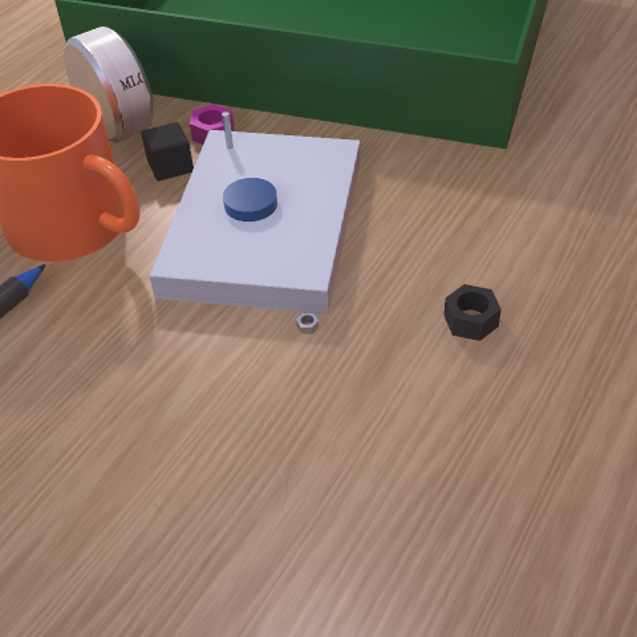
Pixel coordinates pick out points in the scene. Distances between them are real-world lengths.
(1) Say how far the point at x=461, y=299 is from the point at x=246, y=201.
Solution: 0.168 metres
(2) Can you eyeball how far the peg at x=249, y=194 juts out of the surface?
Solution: 0.009 metres
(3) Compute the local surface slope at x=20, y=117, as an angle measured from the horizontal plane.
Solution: 90°
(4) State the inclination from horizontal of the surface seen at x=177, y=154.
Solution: 90°
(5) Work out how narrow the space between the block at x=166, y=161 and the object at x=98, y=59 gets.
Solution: 0.011 metres
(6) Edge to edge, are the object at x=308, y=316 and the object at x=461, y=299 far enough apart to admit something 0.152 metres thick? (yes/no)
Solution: no
